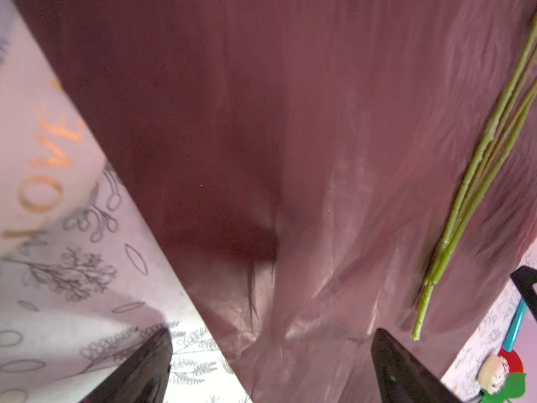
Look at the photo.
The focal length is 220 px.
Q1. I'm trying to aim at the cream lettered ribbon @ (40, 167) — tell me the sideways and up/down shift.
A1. Left by 6.6 centimeters and up by 6.9 centimeters.

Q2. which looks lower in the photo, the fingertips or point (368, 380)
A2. Point (368, 380).

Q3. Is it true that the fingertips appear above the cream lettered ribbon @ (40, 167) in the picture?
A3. No.

